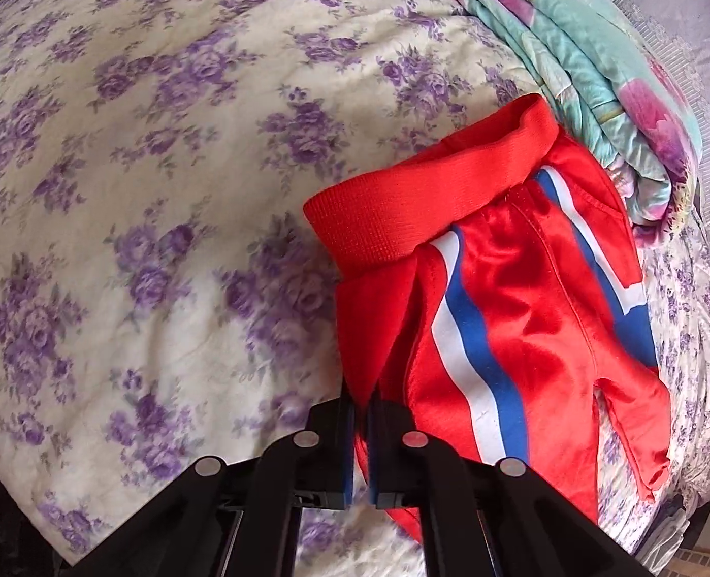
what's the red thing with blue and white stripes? a pair of pants
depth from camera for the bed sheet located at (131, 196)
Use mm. 120
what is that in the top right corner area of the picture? it's a bunched-up teal and pink fabric, maybe a blanket or quilt.
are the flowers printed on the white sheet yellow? no, the flowers on the sheet are purple.
